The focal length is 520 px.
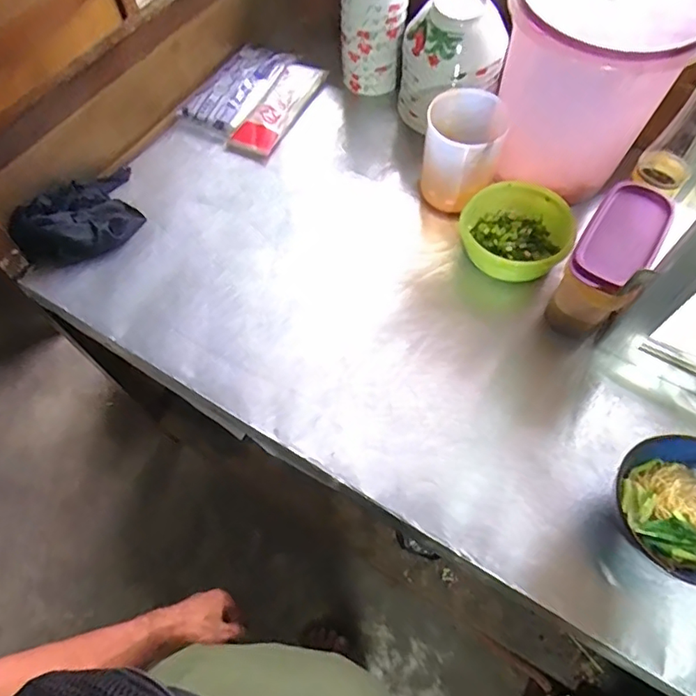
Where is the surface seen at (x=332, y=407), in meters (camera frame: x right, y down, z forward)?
(-0.021, 0.078, 0.685)

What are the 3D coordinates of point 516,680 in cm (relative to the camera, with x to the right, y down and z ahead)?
(38.8, 76.5, 120.4)

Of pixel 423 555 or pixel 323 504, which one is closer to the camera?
pixel 423 555

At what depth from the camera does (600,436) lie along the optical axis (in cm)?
66.6

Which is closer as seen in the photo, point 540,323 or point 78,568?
point 540,323

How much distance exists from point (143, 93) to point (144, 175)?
0.451 ft

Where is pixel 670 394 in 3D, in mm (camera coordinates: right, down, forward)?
(423, 61, 685)

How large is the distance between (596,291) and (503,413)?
0.188 m

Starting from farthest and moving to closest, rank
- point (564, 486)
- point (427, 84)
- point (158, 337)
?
point (427, 84)
point (158, 337)
point (564, 486)

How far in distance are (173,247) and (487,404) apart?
0.520 meters

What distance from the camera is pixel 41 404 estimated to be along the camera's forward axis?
164.2 centimetres

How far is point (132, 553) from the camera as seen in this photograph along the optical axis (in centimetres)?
144.0

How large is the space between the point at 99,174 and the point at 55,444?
3.239ft

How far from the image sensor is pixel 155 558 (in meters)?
1.436

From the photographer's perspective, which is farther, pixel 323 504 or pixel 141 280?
pixel 323 504

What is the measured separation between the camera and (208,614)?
62.6 cm

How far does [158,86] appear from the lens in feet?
2.977

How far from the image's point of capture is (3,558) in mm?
1435

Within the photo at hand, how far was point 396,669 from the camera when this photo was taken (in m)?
1.269

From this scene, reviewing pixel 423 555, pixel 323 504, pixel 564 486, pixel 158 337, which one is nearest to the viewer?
pixel 564 486

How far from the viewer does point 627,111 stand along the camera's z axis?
0.668 meters

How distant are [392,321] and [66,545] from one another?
4.084 ft

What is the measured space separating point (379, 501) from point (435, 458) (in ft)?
0.287
